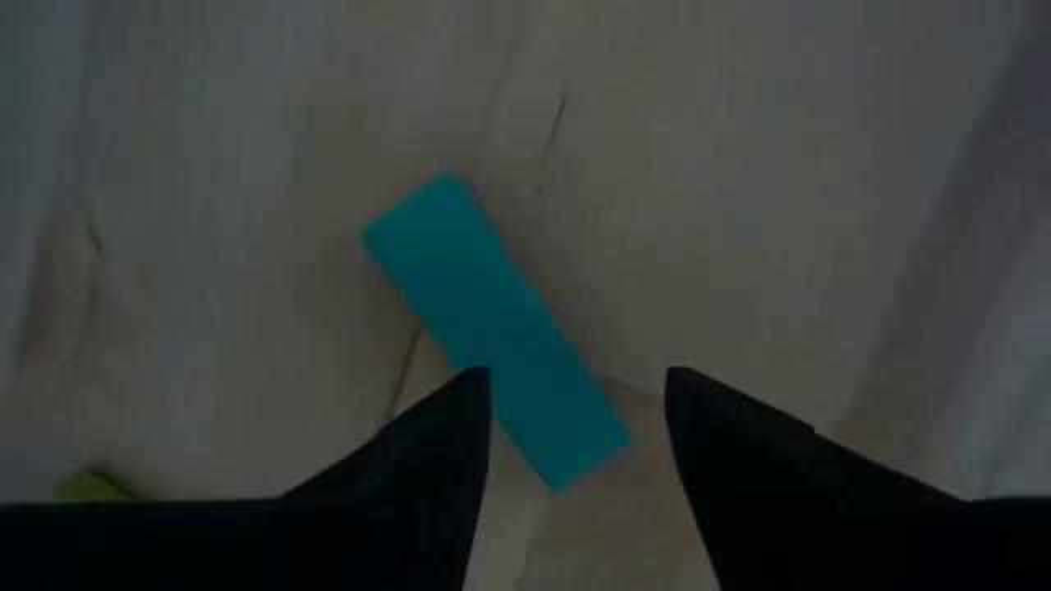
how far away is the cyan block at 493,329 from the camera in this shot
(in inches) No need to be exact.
It's about 5 inches away.

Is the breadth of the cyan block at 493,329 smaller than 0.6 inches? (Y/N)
N

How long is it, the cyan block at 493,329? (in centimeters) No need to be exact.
close to 8 centimeters

